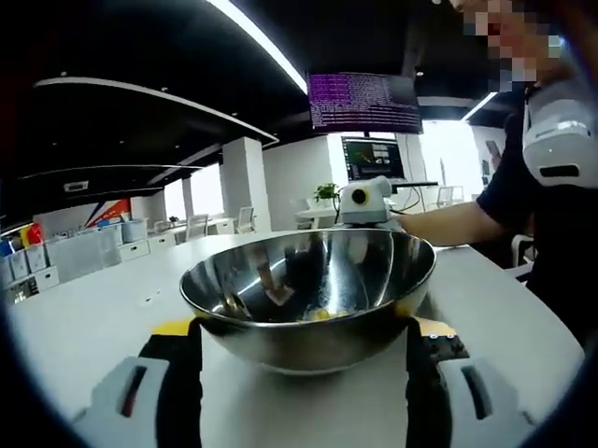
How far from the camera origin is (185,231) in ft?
7.234

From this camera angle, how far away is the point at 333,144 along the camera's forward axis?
4475mm

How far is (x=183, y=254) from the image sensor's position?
25.94 inches

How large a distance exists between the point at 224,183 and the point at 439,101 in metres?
5.451

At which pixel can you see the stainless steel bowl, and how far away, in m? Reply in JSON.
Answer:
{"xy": [307, 299], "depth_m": 0.198}

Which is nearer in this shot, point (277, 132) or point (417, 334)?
point (417, 334)

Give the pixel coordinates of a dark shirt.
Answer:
(551,215)

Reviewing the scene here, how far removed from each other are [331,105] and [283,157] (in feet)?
13.805

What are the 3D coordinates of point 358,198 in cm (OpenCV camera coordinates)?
(8.0, -4.5, 29.0)

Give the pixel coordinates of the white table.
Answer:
[103, 317]

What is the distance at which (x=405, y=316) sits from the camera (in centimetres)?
8.1

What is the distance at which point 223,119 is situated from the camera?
321.3 cm

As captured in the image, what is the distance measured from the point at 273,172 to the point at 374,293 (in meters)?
5.035

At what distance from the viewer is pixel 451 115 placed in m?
3.220

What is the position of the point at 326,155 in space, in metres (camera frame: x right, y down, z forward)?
(0.505, -1.737, 4.509)

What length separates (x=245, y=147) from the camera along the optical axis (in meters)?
4.069

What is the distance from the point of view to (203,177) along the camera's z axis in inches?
202.75

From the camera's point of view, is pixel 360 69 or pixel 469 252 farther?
pixel 360 69

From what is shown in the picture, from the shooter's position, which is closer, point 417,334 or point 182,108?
point 417,334

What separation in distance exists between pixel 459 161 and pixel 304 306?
5464 mm
